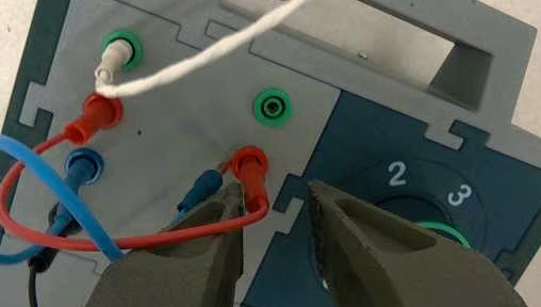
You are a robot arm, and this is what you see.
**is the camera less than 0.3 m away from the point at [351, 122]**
yes

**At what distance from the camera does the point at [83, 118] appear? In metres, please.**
The camera is 0.141 m from the point at [83, 118].

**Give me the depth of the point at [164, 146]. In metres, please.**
That's 0.170 m.

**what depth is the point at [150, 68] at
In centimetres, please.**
The point at [150, 68] sits about 15.9 cm away.

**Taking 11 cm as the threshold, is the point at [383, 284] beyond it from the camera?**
no

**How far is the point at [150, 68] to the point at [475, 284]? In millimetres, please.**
approx 121 mm

